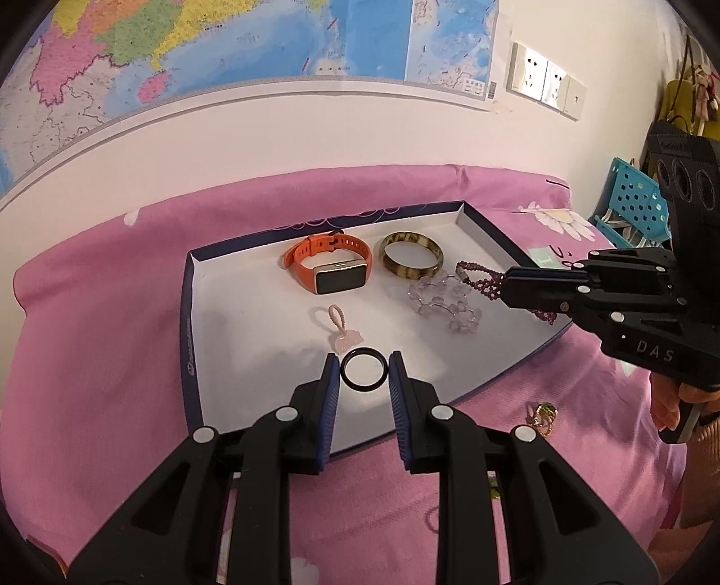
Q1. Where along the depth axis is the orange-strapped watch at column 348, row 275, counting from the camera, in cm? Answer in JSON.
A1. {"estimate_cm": 21.6}

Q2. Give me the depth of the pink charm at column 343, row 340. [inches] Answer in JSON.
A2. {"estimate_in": 7.5}

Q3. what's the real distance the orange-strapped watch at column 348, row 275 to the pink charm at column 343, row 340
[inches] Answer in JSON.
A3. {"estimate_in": 2.1}

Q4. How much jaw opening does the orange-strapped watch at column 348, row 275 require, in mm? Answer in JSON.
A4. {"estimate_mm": 67}

